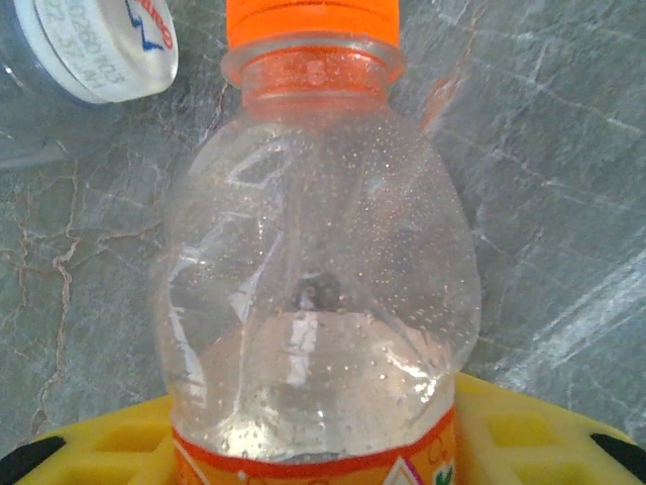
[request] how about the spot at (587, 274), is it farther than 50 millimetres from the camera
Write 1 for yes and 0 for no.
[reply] 1
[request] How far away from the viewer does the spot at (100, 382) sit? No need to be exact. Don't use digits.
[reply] one hundred thirty-four millimetres
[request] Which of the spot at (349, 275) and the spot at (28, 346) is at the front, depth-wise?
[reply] the spot at (349, 275)
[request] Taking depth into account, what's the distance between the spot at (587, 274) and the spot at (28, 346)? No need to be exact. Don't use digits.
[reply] one hundred seventy-seven millimetres
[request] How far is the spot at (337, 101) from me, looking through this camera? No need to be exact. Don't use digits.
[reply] eighty millimetres
